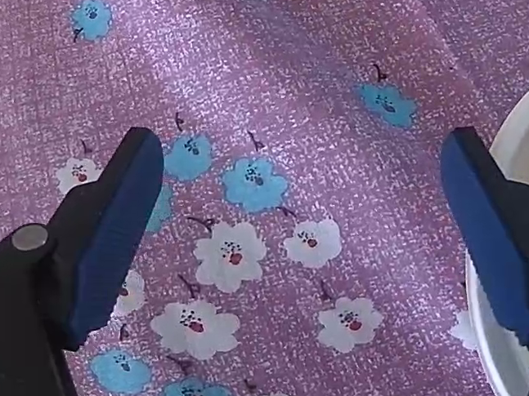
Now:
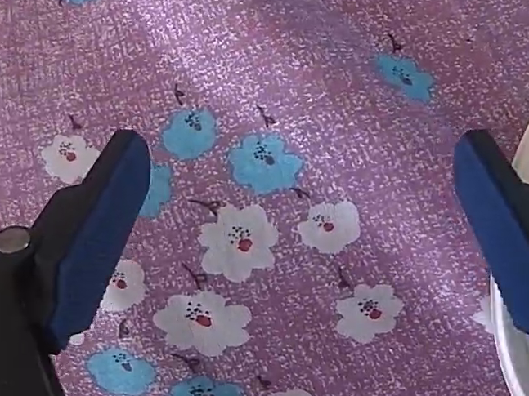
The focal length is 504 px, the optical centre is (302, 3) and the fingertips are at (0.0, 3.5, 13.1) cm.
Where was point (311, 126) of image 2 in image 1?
[296, 149]
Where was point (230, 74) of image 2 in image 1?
[223, 103]
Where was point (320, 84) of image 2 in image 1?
[304, 111]
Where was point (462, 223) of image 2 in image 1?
[439, 235]
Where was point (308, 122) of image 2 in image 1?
[293, 146]
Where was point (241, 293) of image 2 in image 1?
[231, 302]
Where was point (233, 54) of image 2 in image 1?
[226, 84]
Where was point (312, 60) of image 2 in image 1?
[297, 89]
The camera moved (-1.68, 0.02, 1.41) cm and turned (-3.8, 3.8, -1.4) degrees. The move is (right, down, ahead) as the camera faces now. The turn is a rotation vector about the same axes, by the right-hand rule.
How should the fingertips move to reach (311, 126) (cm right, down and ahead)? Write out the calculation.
Same point in image 1: (296, 149)
Lens distortion: small
Corrected for the turn = (296, 149) rotated by (3.8, -3.8, 1.4) degrees = (260, 113)
Parallax in x = 260 - 311 = -51 px
Pixels from centre = 260 - 302 = -42 px
Depth = (focal length * move right - pixels from centre * move ahead) / parallax = (504 * (-1.68) - (-42) * 1.41) / (-51) = (-846.72 - (-59.22)) / (-51) = -787.5 / (-51) = 15.4 cm
Right of the camera = (x - centre x) * depth / focal length = (311 - 302) * 15.4 / 504 = 0.3 cm
Down from the camera = (y - centre y) * depth / focal length = (126 - 3) * 15.4 / 504 = 3.8 cm
Offset = (right, down, depth) - fingertips = (0.3, 3.8, 15.4) - (0.0, 3.5, 13.1) = (0.3, 0.3, 2.3) cm
Is that point where the fingertips would close? no
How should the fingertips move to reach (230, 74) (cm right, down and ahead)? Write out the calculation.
Same point in image 1: (223, 103)
Lens distortion: small
Corrected for the turn = (223, 103) rotated by (3.8, -3.8, 1.4) degrees = (187, 67)
Parallax in x = 187 - 230 = -43 px
Pixels from centre = 187 - 302 = -115 px
Depth = (focal length * move right - pixels from centre * move ahead) / parallax = (504 * (-1.68) - (-115) * 1.41) / (-43) = (-846.72 - (-162.15)) / (-43) = -684.57 / (-43) = 15.9 cm
Right of the camera = (x - centre x) * depth / focal length = (230 - 302) * 15.9 / 504 = -2.3 cm
Down from the camera = (y - centre y) * depth / focal length = (74 - 3) * 15.9 / 504 = 2.2 cm
Offset = (right, down, depth) - fingertips = (-2.3, 2.2, 15.9) - (0.0, 3.5, 13.1) = (-2.3, -1.3, 2.8) cm
Is that point where the fingertips would close? no
